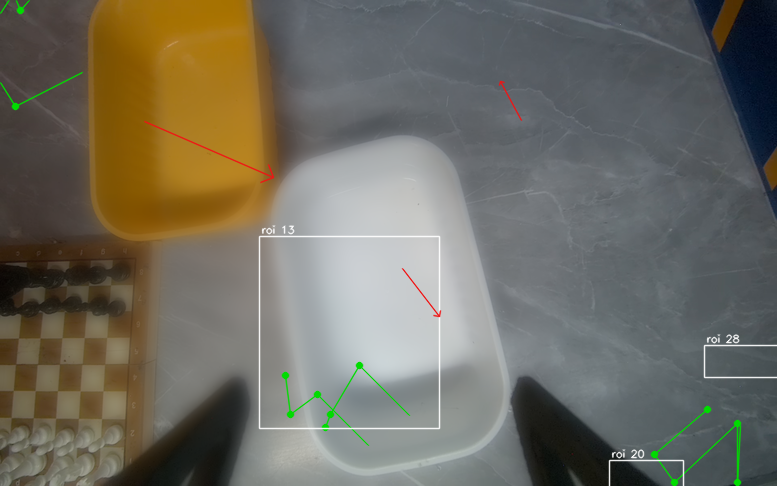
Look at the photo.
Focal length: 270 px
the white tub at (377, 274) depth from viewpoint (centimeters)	28.7
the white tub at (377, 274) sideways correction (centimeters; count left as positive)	-0.2
